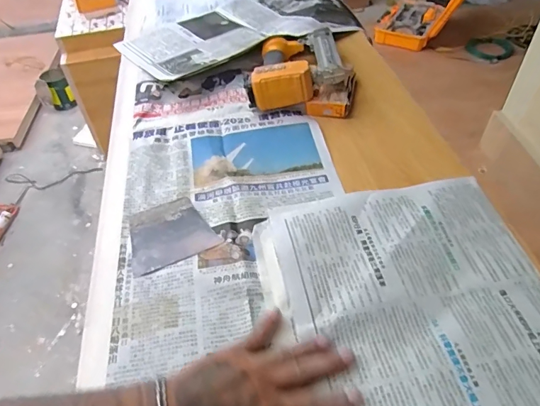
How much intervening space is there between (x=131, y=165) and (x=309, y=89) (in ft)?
0.997

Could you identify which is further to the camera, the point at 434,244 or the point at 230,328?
the point at 434,244

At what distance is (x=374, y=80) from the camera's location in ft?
2.553

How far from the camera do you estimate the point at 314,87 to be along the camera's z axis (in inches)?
26.87

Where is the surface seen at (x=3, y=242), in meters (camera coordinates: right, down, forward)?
(-1.169, 0.173, 1.793)

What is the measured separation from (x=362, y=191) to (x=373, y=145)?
105mm

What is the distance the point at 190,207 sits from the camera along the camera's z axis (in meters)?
0.559

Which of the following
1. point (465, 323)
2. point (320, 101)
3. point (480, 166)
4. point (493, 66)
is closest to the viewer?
point (465, 323)

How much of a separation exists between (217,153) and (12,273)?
1540 mm

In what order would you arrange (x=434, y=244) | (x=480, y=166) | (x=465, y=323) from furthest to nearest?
(x=480, y=166), (x=434, y=244), (x=465, y=323)

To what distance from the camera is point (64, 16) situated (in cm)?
189.5

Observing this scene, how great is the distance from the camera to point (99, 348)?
0.424 m

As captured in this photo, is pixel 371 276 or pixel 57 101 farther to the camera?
pixel 57 101

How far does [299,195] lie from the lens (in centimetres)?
56.5

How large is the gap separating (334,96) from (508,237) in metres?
0.336

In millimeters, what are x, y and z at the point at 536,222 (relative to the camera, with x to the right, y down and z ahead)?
(1037, 76, 1586)

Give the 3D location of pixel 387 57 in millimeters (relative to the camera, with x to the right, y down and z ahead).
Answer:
(768, -954, 2673)

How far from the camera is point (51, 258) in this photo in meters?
1.813

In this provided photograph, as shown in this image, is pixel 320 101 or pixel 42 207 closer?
pixel 320 101

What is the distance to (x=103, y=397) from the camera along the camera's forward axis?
0.318 m

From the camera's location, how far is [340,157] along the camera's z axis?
2.010 feet

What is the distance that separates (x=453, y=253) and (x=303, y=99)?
0.335 m

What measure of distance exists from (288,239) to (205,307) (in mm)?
128
